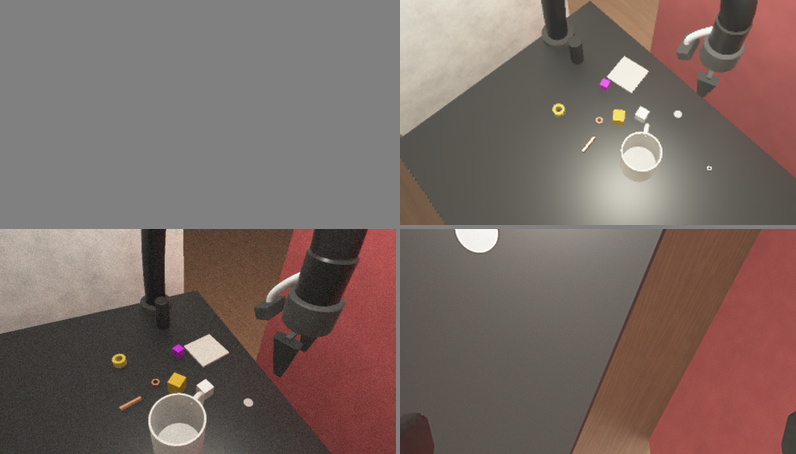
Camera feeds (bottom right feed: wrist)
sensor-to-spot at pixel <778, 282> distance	75.0 centimeters.
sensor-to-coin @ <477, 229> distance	17.1 centimeters.
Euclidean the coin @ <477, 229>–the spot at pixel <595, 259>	5.5 centimeters.
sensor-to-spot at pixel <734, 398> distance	76.8 centimeters.
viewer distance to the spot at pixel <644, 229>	17.1 centimeters.
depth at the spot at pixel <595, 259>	17.8 centimeters.
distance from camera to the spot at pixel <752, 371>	73.5 centimeters.
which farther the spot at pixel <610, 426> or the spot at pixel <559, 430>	The spot at pixel <610, 426>.
